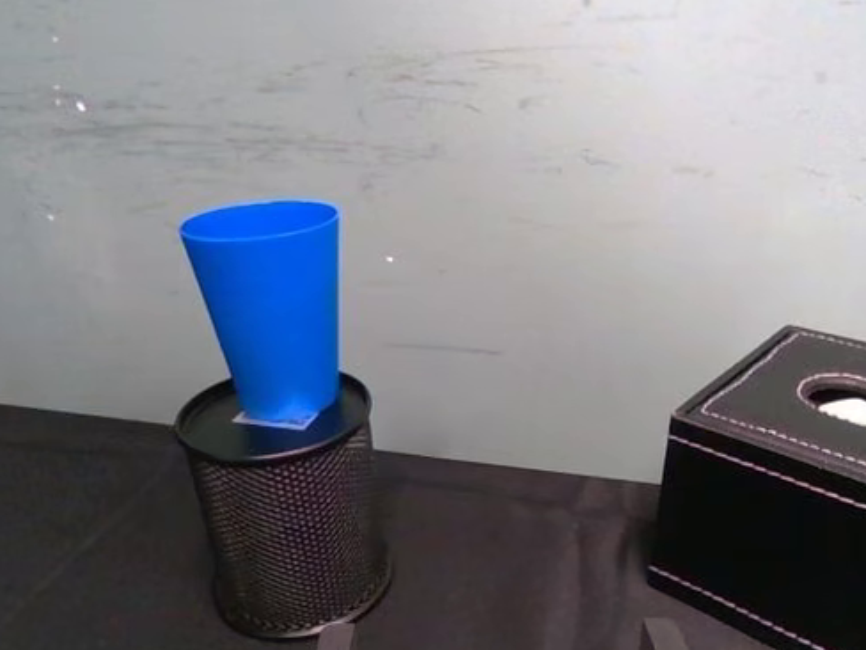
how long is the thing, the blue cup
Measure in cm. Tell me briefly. The maximum extent of the blue cup is roughly 9.4 cm.
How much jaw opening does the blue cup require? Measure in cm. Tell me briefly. The width across the blue cup works out to 4.9 cm.
